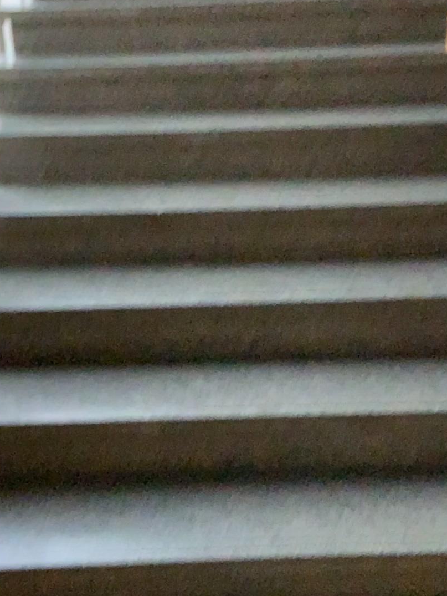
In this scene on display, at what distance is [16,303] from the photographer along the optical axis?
7.53 feet

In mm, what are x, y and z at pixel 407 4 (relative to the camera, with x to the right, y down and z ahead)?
(631, -1003, 3096)

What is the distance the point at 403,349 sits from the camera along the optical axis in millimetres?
2256

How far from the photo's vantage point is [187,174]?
2.74 meters

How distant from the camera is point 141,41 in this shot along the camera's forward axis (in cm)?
319

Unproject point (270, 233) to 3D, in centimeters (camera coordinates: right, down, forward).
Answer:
(13, -18, 251)

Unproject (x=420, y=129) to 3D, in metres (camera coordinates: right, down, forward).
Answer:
(0.58, -0.50, 2.67)

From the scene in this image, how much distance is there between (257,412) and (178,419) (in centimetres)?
18

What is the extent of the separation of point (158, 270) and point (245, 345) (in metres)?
0.35

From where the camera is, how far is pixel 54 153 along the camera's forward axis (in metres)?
2.75

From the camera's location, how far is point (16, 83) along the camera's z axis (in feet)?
9.92

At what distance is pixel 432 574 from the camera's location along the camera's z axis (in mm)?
1787

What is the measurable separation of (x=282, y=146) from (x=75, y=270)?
0.74 meters

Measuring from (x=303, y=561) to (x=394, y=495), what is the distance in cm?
29

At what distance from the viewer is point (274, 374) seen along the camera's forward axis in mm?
2164

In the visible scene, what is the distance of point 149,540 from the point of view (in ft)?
5.92
